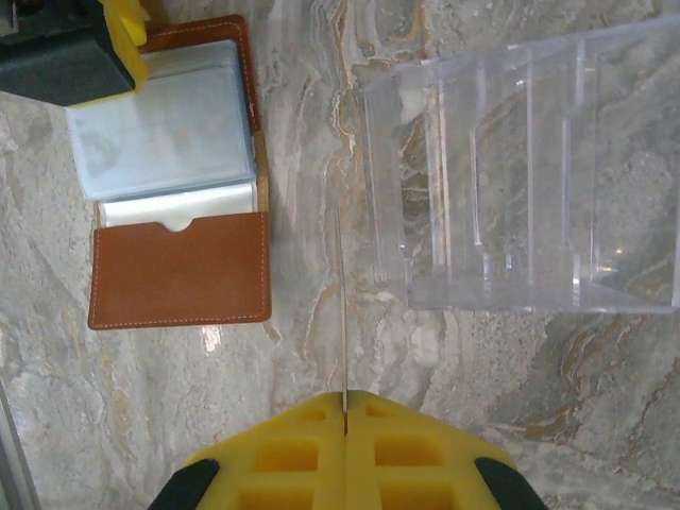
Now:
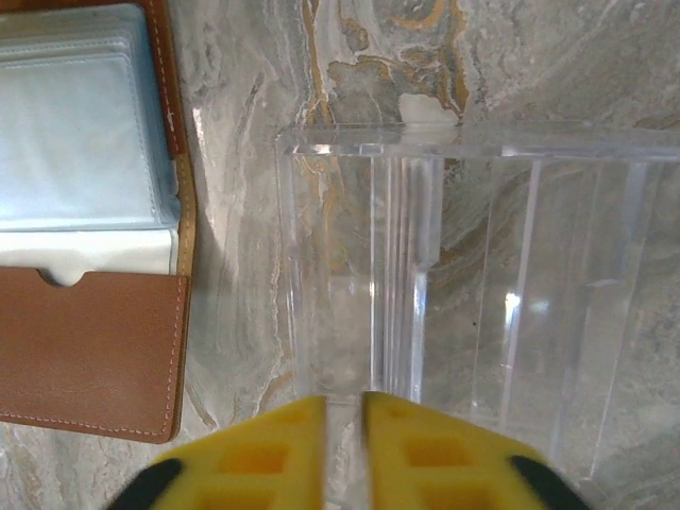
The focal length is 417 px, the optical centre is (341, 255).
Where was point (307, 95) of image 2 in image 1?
[339, 86]
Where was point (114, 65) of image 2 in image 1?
[222, 75]
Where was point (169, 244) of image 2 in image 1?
[251, 192]
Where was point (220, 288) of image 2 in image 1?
[283, 224]
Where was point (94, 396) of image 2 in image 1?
[206, 296]
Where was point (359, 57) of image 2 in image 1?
[370, 60]
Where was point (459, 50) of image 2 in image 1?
[428, 51]
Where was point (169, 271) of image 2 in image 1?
[252, 210]
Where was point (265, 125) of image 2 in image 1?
[312, 108]
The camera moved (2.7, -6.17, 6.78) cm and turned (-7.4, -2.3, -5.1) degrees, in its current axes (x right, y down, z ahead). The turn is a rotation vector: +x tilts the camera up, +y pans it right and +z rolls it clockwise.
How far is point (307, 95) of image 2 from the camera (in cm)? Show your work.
Same point in image 1: (339, 86)
Lens distortion: small
Corrected for the turn = (339, 86) rotated by (7.4, 2.3, 5.1) degrees = (375, 21)
Shift in y = 21 - 95 = -74 px
Pixels from centre = 21 - 255 = -234 px
Depth = (focal length * move down - pixels from centre * move ahead) / shift = (417 * (-6.17) - (-234) * 6.78) / (-74) = (-2572.89 - (-1586.52)) / (-74) = -986.37 / (-74) = 13.3 cm
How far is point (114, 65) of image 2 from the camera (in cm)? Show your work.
Same point in image 1: (222, 75)
Lens distortion: small
Corrected for the turn = (222, 75) rotated by (7.4, 2.3, 5.1) degrees = (252, -1)
Shift in x = 252 - 114 = 138 px
Pixels from centre = 252 - 341 = -89 px
Depth = (focal length * move right - pixels from centre * move ahead) / shift = (417 * 2.7 - (-89) * 6.78) / 138 = (1125.9 - (-603.42)) / 138 = 1729.32 / 138 = 12.5 cm
